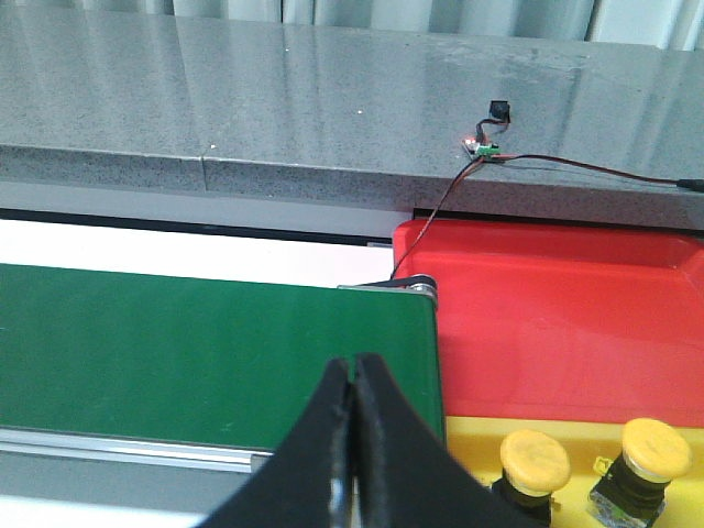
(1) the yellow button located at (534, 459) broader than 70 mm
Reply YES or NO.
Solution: NO
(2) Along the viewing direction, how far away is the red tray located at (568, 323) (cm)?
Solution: About 50.5 cm
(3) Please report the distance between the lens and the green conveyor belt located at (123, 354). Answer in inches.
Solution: About 14.2 in
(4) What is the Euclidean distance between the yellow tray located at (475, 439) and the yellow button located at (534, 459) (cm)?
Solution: About 7.3 cm
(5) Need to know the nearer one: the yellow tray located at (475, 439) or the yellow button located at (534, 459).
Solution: The yellow button
